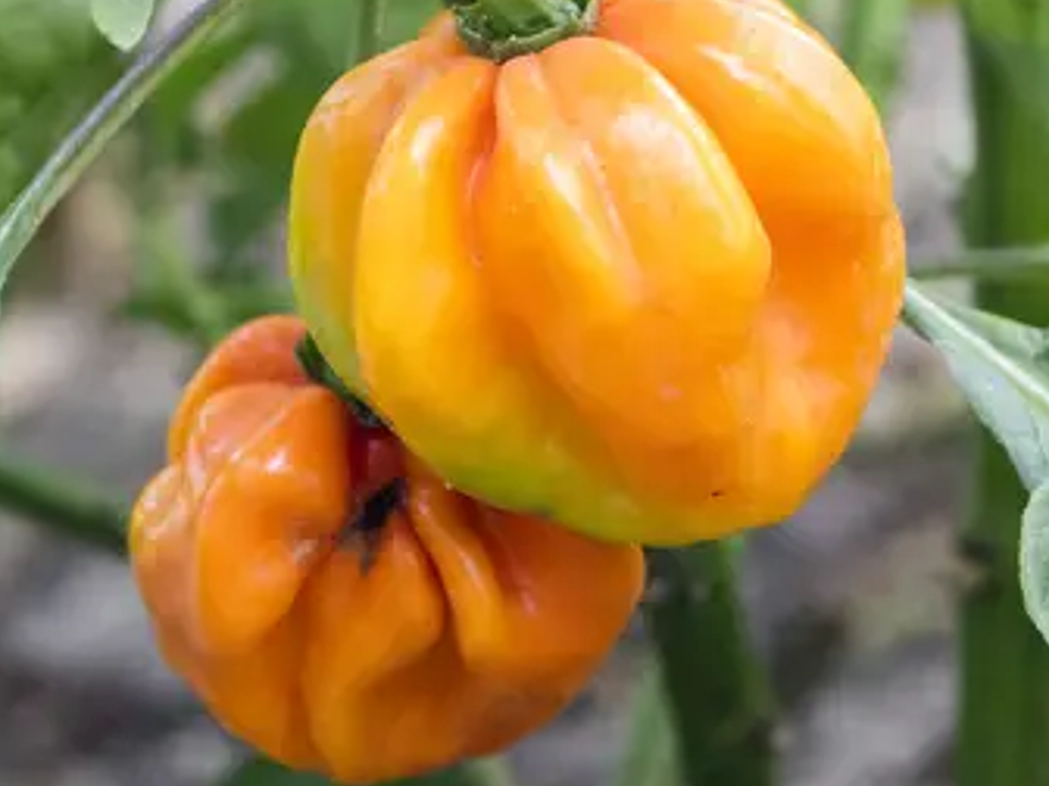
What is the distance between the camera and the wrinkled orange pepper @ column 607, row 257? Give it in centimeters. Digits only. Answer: 30.6
